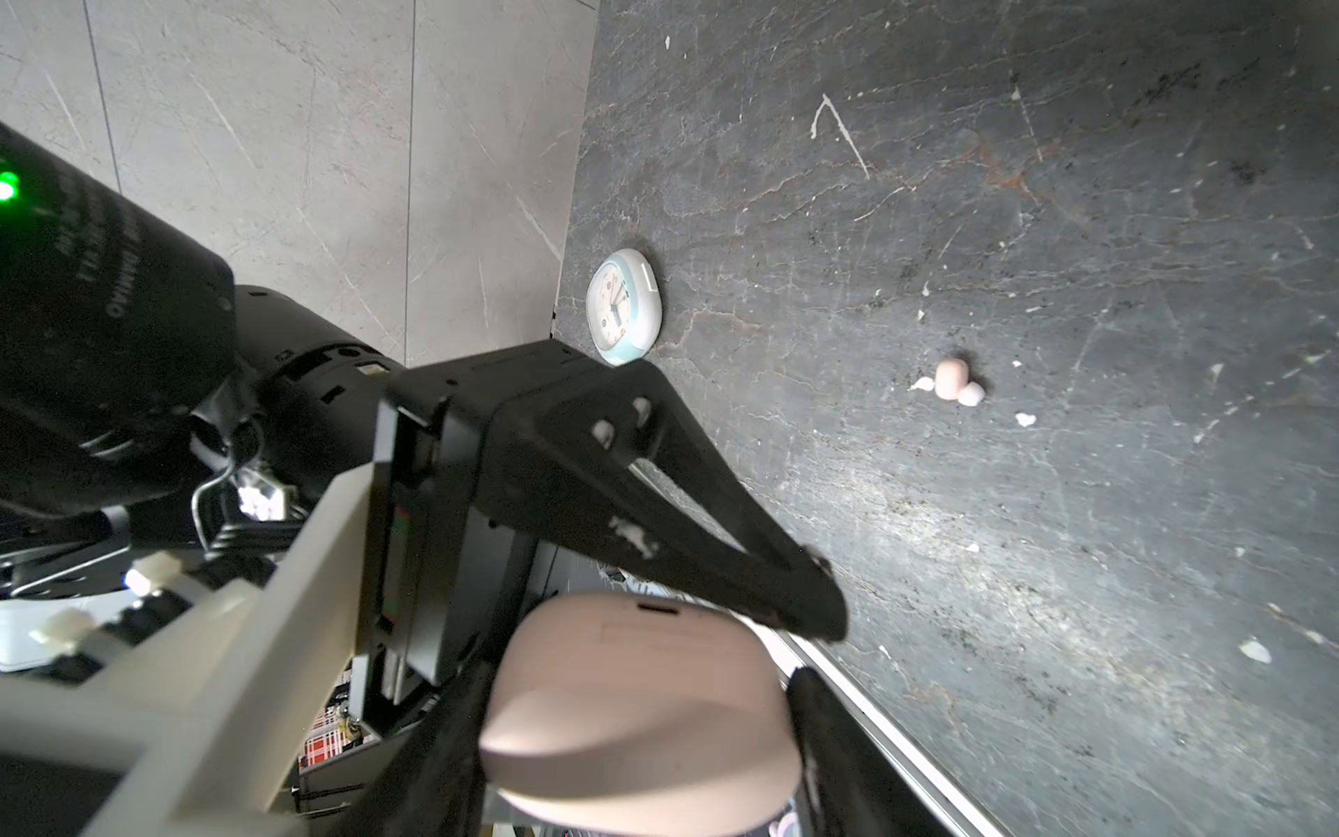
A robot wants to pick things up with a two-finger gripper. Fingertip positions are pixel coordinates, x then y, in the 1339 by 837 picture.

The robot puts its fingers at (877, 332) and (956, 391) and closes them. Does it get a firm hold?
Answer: No

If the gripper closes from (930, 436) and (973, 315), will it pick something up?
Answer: Yes

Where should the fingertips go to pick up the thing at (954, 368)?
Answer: [[964, 339], [965, 427]]

